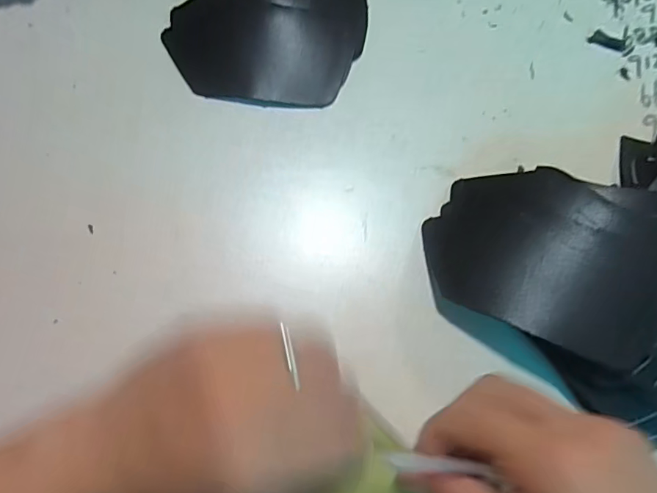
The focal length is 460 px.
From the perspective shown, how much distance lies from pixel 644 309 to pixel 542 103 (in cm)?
15.6

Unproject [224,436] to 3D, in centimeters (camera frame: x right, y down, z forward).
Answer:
(-3.9, 7.2, 16.8)

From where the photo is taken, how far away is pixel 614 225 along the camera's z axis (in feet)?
0.888

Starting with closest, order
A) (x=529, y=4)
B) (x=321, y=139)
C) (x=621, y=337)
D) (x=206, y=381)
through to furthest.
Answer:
(x=206, y=381) < (x=621, y=337) < (x=321, y=139) < (x=529, y=4)

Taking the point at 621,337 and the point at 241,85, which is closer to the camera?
the point at 621,337

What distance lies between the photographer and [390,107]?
33.5 centimetres

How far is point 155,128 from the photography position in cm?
32.4

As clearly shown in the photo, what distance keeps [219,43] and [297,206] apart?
137 mm

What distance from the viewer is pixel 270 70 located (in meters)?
0.339

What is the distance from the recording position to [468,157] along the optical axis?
0.327 metres

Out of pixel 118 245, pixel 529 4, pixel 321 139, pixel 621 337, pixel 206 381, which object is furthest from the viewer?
pixel 529 4

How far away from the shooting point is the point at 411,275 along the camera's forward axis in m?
0.300

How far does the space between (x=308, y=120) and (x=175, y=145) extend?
0.311 ft

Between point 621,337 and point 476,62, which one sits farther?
point 476,62

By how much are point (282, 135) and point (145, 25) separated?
0.437ft

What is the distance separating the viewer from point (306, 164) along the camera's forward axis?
1.054 ft

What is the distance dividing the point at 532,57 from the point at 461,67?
0.050 metres

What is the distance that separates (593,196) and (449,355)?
0.402 feet

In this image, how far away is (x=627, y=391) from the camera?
0.261m

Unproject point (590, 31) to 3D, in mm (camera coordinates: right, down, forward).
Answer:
(186, -153, 358)

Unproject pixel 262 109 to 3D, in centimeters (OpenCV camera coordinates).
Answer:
(-4.8, -9.7, 33.3)

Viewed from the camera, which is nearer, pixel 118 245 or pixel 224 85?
pixel 118 245

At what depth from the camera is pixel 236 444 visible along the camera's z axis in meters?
0.170
